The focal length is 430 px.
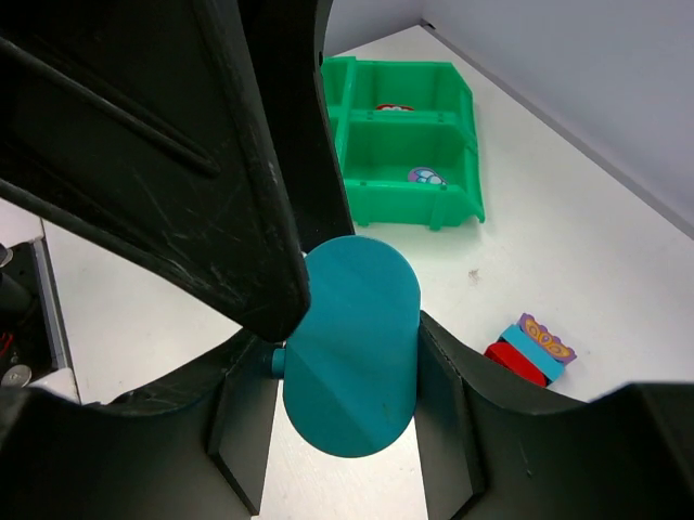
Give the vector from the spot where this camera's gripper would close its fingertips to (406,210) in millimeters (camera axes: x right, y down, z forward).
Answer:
(75, -78, 362)

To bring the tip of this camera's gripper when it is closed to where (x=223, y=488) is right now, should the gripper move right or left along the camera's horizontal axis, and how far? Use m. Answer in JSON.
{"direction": "left", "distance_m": 0.023}

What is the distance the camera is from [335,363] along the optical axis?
0.118 metres

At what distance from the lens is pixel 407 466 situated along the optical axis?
388mm

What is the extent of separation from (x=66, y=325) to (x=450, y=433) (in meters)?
0.523

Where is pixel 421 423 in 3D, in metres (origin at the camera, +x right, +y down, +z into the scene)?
(0.022, 0.046, 0.120)

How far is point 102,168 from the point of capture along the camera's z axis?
7.9 cm

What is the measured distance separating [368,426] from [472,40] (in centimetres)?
79.7

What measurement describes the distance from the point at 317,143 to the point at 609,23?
1.868 ft

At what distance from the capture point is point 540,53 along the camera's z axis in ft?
2.088

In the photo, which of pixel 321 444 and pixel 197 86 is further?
pixel 321 444

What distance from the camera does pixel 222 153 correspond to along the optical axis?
0.077 m

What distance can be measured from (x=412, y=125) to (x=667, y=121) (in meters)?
0.312

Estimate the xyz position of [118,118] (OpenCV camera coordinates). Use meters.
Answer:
(-0.039, -0.025, 0.074)

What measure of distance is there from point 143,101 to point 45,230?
0.610m

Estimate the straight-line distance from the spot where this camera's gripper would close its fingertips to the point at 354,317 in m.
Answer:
0.029

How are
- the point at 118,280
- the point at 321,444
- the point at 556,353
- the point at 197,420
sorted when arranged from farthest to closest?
1. the point at 118,280
2. the point at 556,353
3. the point at 321,444
4. the point at 197,420

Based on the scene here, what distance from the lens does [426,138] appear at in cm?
54.2

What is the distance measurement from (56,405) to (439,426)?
77 millimetres

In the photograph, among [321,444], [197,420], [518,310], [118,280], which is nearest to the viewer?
[197,420]

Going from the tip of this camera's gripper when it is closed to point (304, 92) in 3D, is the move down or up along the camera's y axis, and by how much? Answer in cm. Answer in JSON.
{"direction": "up", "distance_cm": 7.5}

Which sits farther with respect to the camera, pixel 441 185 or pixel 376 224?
pixel 376 224

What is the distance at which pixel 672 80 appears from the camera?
49.2 cm

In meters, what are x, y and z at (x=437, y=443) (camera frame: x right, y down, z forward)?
(0.022, 0.043, 0.098)

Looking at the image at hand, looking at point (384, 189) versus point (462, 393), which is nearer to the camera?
point (462, 393)

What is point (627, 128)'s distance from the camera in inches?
22.40

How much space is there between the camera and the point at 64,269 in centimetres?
52.5
